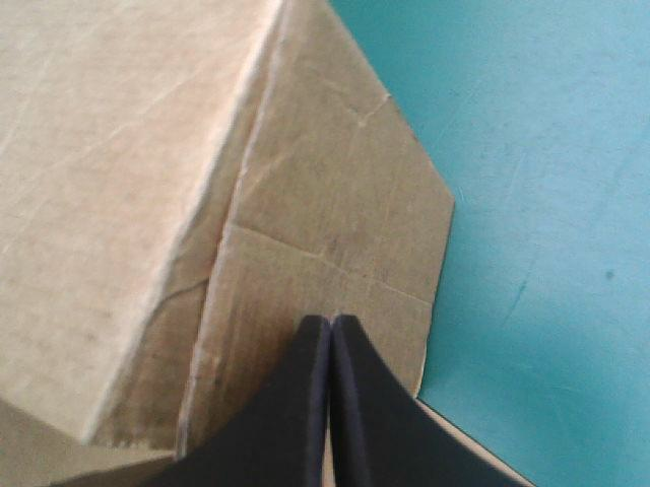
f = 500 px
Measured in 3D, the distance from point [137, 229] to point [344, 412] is 49 mm.
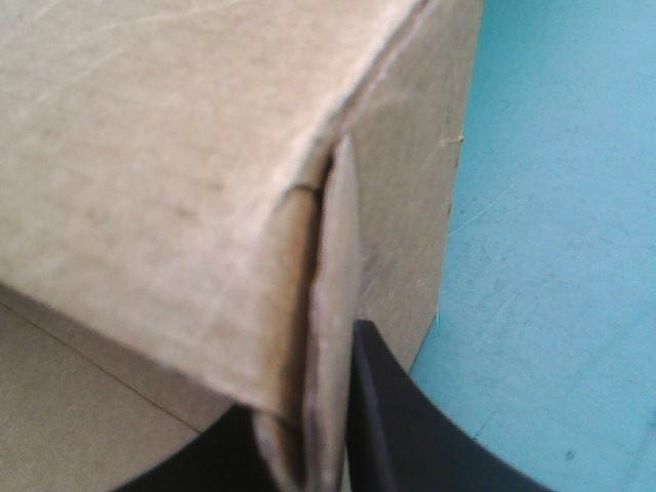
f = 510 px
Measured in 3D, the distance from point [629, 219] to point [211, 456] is 240 mm.
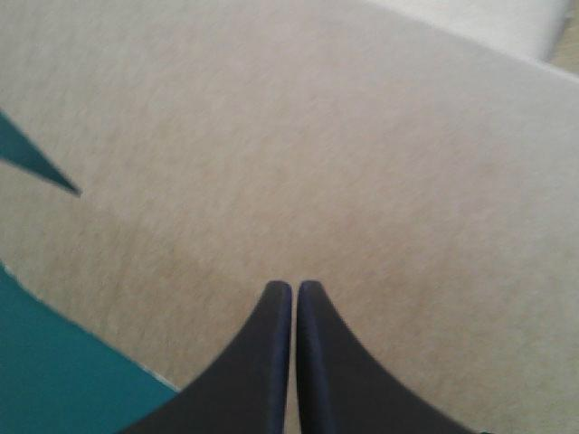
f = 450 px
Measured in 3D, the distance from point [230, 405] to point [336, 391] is 17 mm.
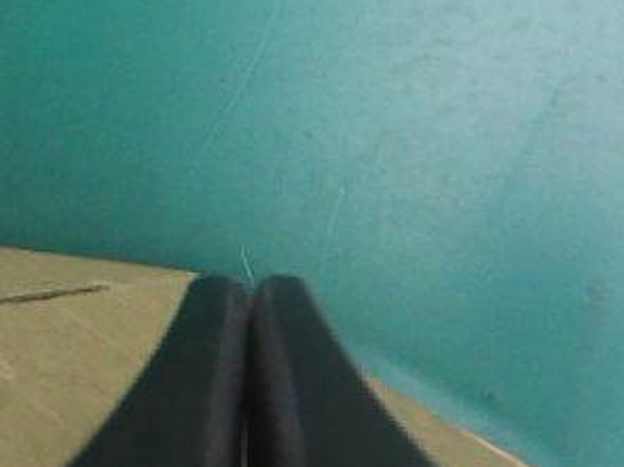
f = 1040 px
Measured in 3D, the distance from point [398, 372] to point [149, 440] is 217 mm.
